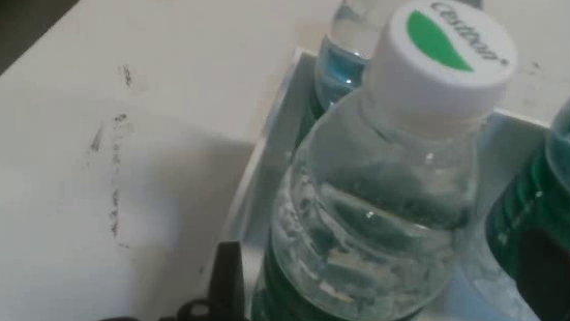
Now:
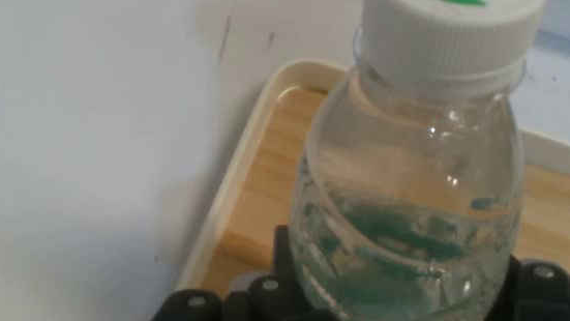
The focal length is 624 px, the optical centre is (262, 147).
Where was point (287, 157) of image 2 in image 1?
out of view
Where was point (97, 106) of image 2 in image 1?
out of view
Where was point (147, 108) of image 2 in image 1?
out of view
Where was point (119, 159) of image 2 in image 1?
out of view
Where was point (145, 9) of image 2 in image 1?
out of view
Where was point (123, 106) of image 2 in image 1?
out of view
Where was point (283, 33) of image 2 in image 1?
out of view
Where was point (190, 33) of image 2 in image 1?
out of view
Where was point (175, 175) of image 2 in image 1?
out of view
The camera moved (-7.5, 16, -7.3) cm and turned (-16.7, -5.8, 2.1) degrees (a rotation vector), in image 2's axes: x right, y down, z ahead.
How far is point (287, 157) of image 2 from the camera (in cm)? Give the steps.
Match in image 1: out of view, so can't triangulate
Estimated depth ≈ 29.2 cm
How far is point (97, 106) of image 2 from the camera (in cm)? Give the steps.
Match in image 1: out of view, so can't triangulate
Estimated depth ≈ 30.3 cm
